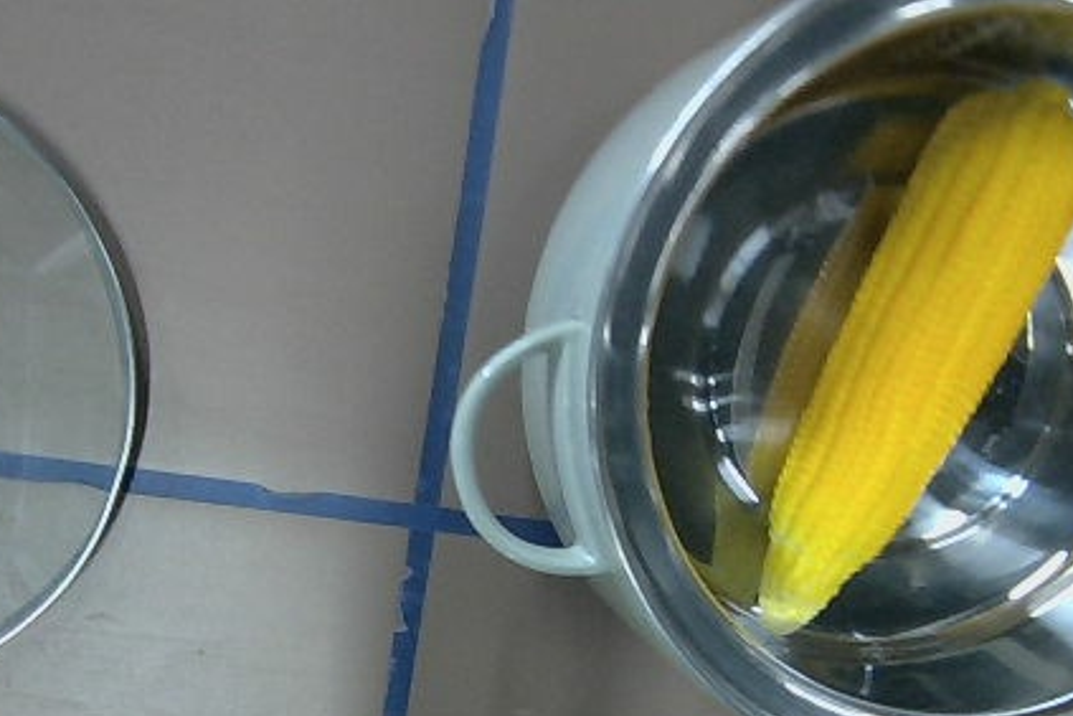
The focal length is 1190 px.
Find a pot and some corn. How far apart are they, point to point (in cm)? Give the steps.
Pot: at (610, 300), depth ≈ 30.7 cm
Corn: at (916, 349), depth ≈ 36.5 cm
Difference in the image plane ≈ 10.3 cm
Depth difference = 36.5 - 30.7 = 5.8 cm
Distance = √(difference in the image plane² + depth difference²) = √(10.3² + 5.8²) = 11.8 cm
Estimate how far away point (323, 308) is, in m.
0.439
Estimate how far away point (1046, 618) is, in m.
0.385
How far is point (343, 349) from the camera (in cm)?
44.2
